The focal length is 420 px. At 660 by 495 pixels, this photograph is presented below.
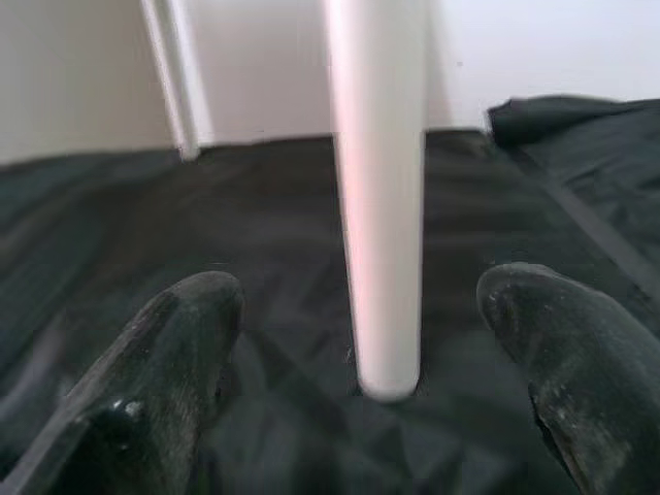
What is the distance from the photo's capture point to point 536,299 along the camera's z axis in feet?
0.260

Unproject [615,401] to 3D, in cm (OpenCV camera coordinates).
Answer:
(4.2, 2.4, 6.0)

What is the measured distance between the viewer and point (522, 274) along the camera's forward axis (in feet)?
0.290

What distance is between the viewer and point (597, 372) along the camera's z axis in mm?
62

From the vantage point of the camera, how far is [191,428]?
0.071 m

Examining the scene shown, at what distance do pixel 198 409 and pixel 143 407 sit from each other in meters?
0.016

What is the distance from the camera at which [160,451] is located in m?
0.064

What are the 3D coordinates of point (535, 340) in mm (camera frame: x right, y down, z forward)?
(38, 18, 76)

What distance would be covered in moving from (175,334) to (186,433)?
0.017 meters

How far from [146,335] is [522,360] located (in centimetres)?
7.2

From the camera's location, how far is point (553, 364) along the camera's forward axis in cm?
7.1

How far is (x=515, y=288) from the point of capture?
0.280ft

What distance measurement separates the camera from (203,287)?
0.283ft

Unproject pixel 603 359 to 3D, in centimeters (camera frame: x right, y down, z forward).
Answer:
(4.1, 1.8, 6.2)

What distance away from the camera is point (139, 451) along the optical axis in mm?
61

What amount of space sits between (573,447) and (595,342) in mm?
19

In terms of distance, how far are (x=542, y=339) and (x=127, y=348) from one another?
0.070 m

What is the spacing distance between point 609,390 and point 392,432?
0.374 ft
